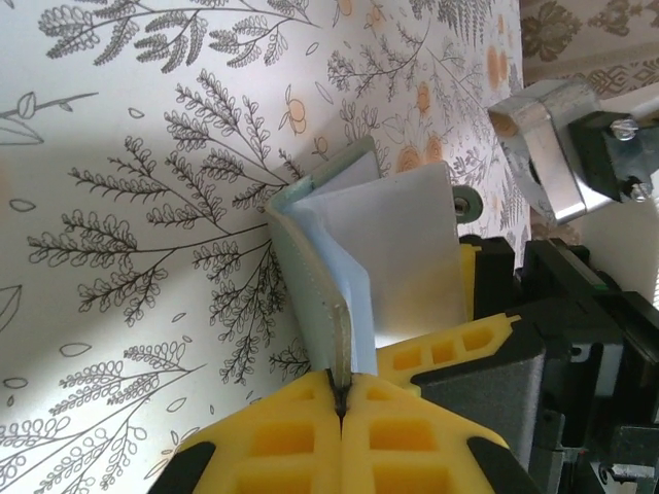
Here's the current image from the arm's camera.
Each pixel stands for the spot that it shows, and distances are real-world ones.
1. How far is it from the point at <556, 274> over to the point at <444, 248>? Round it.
Looks like 5 centimeters.
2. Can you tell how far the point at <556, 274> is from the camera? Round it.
It's roughly 14 centimeters from the lens.
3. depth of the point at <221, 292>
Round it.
14 centimeters from the camera.
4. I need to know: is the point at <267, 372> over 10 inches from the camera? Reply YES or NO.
NO
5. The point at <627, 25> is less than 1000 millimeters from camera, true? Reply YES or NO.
YES
